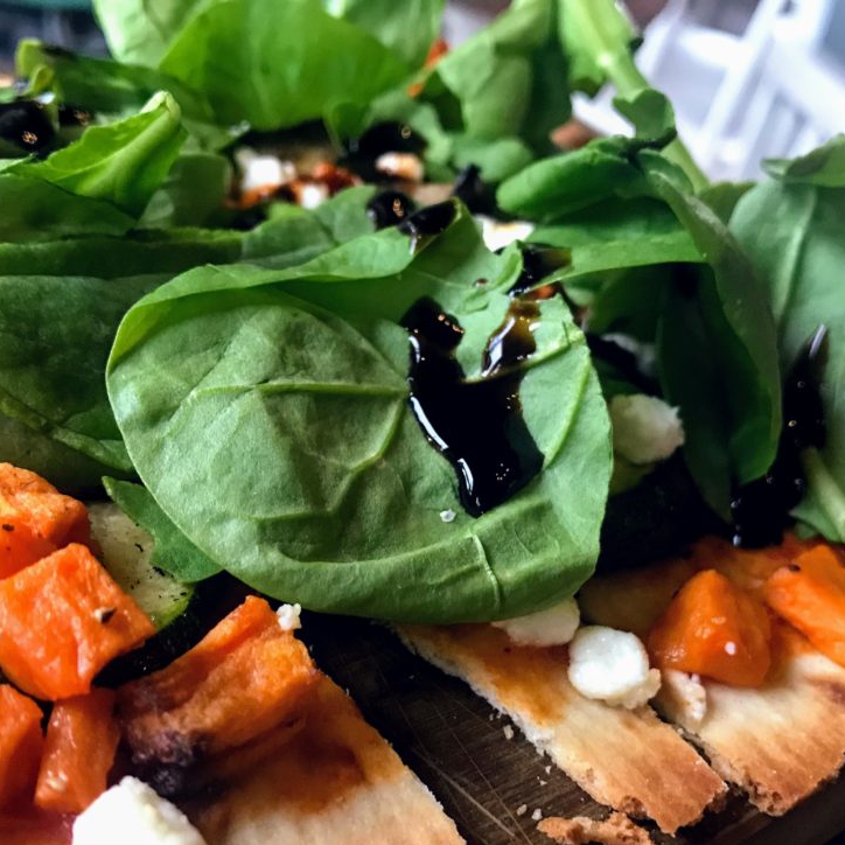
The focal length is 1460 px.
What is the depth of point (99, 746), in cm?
15.0
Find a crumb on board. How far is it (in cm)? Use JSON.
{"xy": [599, 833], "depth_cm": 16.3}
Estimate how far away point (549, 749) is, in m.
0.172
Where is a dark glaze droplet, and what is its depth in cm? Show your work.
Location: (473, 402)
Edge pixels: (428, 299), (498, 503)
Size in the image = sqrt((498 - 428)^2 + (503 - 299)^2) = 216 px
Real size: about 2.6 cm
Depth = focal length * real size / size in the image = 1460 * 2.6 / 216 = 17.6 cm
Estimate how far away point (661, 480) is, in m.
0.197
